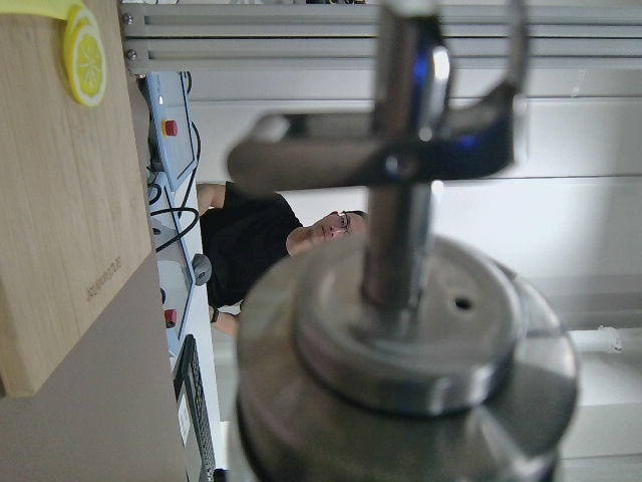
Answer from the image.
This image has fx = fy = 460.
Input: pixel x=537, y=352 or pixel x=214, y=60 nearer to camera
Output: Pixel x=537, y=352.
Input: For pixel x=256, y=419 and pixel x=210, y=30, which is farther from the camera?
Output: Pixel x=210, y=30.
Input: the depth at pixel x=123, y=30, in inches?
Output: 18.1 in.
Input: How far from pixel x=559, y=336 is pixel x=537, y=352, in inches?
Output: 0.4 in.
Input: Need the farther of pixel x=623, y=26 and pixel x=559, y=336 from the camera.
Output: Pixel x=623, y=26.
